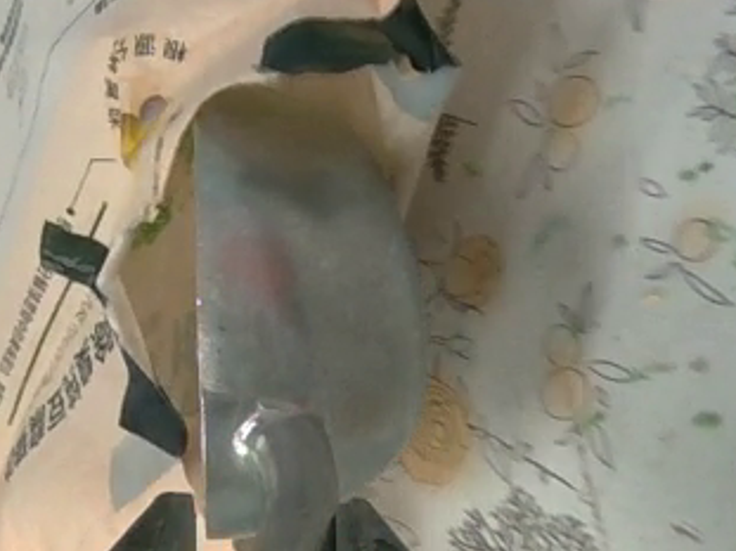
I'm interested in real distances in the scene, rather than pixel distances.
### How far do you reckon the point at <270, 69> is from the point at <431, 485>? No need to be exact.
4 in.

### The point at <280, 469> vs the point at <431, 485>, which is nearer the lens?
The point at <280, 469>.

### Which is nearer to the camera, would you say: the point at <713, 199> or the point at <514, 433>?
The point at <713, 199>.

### 20 in: is the point at <436, 459> farther than that from the camera?
No.

### Which sits closer to the camera, the point at <304, 535> or the point at <270, 69>, in this frame?
The point at <304, 535>.

### How far is the point at <514, 433> from the point at <280, 469>? No need to be exact.
4 in.

